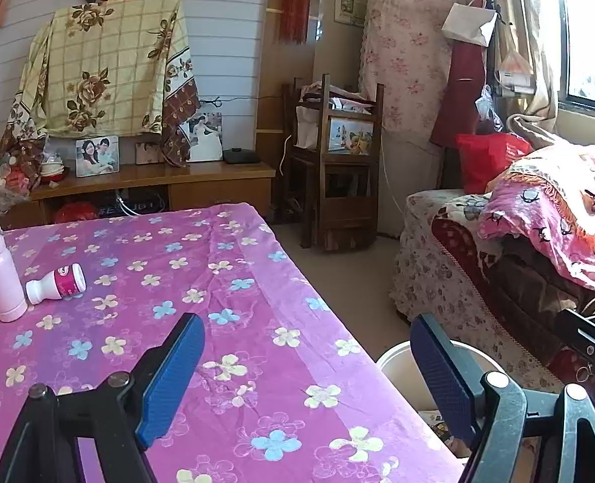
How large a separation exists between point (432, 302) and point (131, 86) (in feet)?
5.419

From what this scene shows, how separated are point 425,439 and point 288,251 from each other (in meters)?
1.364

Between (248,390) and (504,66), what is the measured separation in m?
1.704

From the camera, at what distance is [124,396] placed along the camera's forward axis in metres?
0.066

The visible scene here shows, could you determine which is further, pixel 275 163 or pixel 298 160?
pixel 275 163

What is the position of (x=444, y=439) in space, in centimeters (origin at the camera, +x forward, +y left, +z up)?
(45.0, -28.0, -38.3)

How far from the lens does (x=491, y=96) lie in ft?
3.554

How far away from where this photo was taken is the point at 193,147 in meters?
1.595

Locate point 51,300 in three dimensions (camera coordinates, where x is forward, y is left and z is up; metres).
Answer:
(0.386, 0.414, -0.101)

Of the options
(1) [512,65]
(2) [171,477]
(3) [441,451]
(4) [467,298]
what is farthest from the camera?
(1) [512,65]

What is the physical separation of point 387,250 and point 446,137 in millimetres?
708

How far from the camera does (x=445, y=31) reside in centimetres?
112.4

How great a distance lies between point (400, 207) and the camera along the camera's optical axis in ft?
5.623

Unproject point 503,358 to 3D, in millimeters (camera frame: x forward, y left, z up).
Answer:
(617, -525, -305)

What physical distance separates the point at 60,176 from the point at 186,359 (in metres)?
1.641

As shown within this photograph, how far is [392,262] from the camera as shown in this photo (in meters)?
1.547

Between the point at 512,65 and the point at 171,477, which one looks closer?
the point at 171,477

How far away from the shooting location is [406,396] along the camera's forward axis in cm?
55.2

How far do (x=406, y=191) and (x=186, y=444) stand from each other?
1689 mm

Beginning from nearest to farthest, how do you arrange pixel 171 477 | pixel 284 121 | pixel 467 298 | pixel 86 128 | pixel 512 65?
pixel 171 477 → pixel 467 298 → pixel 512 65 → pixel 86 128 → pixel 284 121

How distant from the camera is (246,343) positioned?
1.237 ft

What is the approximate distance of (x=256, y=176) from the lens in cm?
152.7

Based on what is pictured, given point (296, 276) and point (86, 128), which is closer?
point (296, 276)
